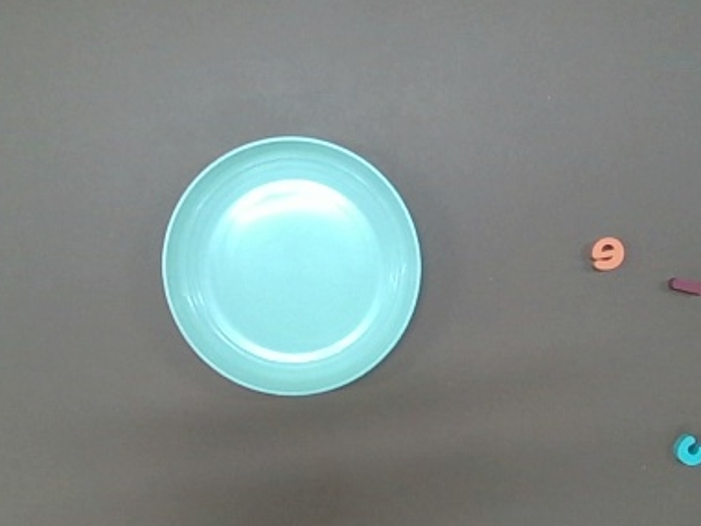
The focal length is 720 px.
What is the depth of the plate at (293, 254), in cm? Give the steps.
Real span ≈ 19.7 cm
Edge pixels: (162, 265), (420, 265)
Span in pixels = 420 − 162 = 258 px
Distance from the camera = focal length × real span ÷ span in pixels = 720 × 19.7 ÷ 258 = 55.0 cm
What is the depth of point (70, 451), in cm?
58.6
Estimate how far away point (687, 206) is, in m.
0.564
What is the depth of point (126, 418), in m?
0.583
